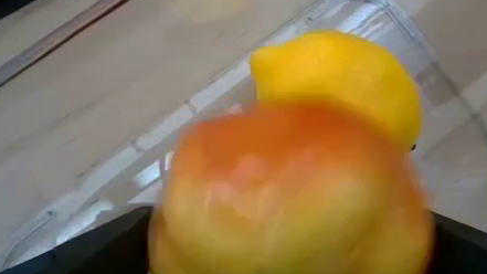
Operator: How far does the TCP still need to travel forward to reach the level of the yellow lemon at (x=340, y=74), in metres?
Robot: That'd be 0.028 metres.
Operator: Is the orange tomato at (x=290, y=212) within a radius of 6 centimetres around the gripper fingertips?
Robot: Yep.
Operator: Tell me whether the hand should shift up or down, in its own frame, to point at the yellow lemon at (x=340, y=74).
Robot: The gripper should go up.
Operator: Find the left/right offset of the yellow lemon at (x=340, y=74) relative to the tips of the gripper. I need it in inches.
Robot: Looks like 0.8 inches right.
